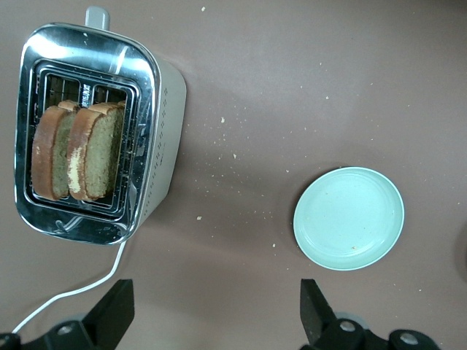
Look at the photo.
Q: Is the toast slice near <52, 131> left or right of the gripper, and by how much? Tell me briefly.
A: 16.8 centimetres to the left.
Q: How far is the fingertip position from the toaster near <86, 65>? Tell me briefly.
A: The gap is 26.9 centimetres.
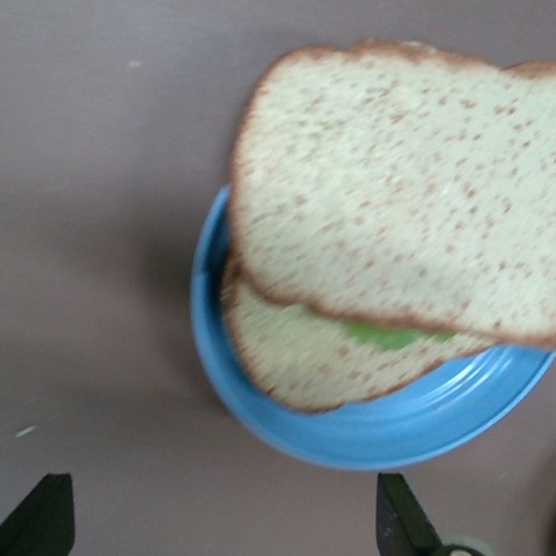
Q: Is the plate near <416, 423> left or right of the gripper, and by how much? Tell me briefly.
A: 9.8 centimetres to the right.
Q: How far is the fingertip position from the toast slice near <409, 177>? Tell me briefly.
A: The gap is 14.0 centimetres.
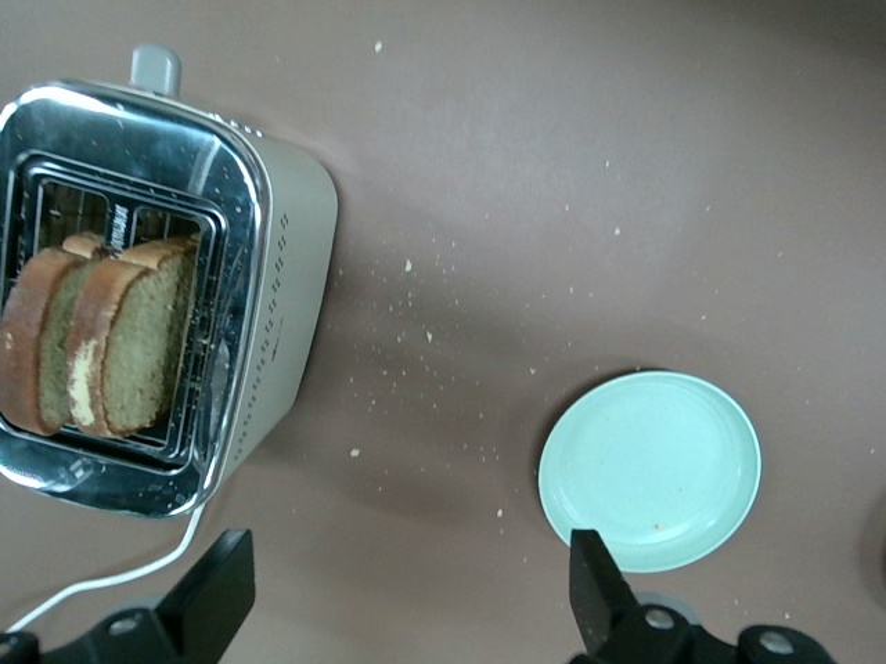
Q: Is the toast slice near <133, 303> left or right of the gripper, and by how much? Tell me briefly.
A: 14.7 centimetres to the left.
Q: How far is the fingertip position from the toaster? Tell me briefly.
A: The gap is 24.7 centimetres.
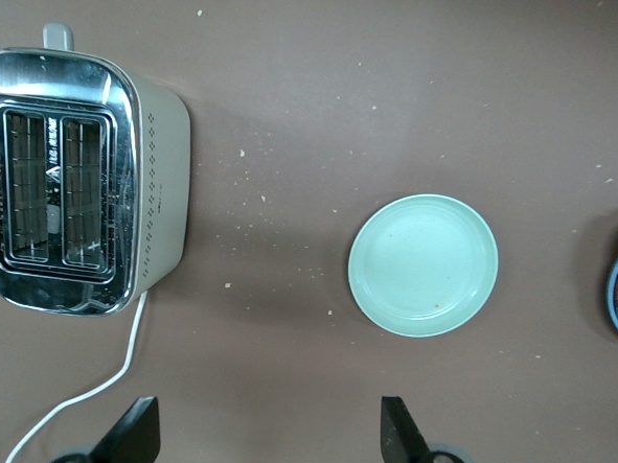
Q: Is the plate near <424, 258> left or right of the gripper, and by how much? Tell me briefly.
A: 18.5 centimetres to the right.
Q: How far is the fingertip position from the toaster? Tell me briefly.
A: The gap is 34.4 centimetres.
